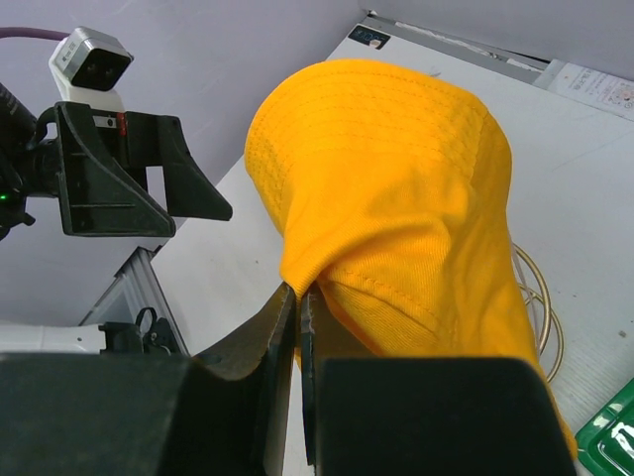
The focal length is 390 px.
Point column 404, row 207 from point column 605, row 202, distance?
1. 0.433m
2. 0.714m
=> 1
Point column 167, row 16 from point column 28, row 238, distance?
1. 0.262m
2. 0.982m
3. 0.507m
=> 3
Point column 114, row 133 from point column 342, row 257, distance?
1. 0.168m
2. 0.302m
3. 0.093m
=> 2
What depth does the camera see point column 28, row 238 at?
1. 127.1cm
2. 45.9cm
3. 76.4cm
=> 3
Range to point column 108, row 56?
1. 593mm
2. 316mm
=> 2
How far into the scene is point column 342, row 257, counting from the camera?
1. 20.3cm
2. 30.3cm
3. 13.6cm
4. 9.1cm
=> 3
